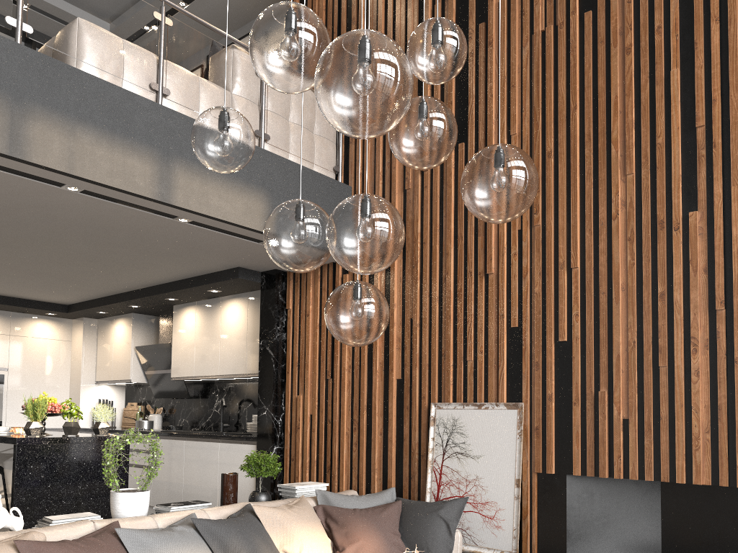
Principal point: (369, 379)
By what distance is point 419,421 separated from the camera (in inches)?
184

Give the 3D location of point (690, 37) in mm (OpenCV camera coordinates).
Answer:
(1839, -1957, 3606)

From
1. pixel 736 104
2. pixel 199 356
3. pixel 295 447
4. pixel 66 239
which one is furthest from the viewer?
pixel 199 356

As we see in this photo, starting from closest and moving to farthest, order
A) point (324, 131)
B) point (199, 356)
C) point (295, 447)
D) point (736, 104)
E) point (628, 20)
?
point (736, 104), point (628, 20), point (324, 131), point (295, 447), point (199, 356)

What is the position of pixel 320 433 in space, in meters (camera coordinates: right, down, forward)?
(-0.41, 0.46, 5.31)

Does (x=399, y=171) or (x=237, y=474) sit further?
(x=399, y=171)

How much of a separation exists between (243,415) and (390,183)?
9.96ft

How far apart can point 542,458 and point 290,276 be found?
280 cm

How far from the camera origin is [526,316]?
163 inches

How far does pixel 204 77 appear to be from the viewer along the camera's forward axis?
13.9ft

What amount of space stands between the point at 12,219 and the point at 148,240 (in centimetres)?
90

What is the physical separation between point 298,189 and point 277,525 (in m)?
2.54

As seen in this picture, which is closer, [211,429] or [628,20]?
[628,20]

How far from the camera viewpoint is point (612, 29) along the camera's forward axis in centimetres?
387

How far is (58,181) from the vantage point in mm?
3547

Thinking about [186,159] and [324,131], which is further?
[324,131]

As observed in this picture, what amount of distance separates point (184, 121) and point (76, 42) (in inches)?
27.7

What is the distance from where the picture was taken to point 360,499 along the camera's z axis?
4197 millimetres

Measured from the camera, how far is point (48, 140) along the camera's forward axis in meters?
3.36

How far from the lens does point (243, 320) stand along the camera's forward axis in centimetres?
618

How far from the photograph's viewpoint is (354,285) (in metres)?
2.23

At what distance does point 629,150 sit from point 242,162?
9.21 feet

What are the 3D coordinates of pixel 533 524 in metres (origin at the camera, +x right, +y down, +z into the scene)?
(1.06, 0.93, 4.05)
